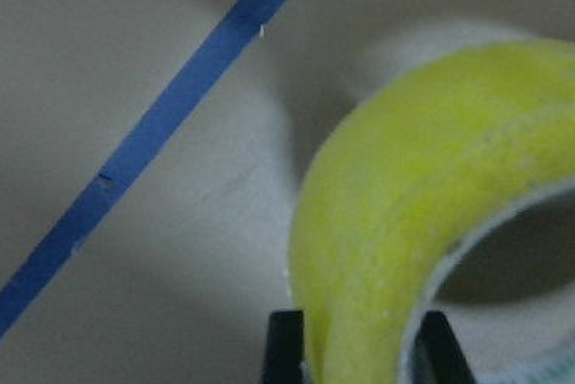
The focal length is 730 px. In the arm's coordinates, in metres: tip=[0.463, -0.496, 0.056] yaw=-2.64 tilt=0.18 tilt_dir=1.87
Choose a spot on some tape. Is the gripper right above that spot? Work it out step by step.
Tape: pixel (496, 130)
Where the gripper would land: (356, 358)
Gap right in the image ≈ 0.027 m
Gap up in the image ≈ 0.054 m
Image right, in the arm's axes = (cos(yaw), sin(yaw)) = (cos(-2.64), sin(-2.64)) = (-0.877, -0.481)
Image up, in the arm's axes = (-sin(yaw), cos(yaw)) = (0.481, -0.877)
Move = gap right × image right + gap up × image up = 0.027 × (-0.877, -0.481) + 0.054 × (0.481, -0.877) = (0.002, -0.060) m
New position = tip + move = (0.463, -0.496) + (0.002, -0.060) = (0.465, -0.556) m
Distance to move = √(0.002² + (-0.060)²) = 0.060 m
Lined up (within 0.02 m)? 0.060 ≥ 0.02, so no
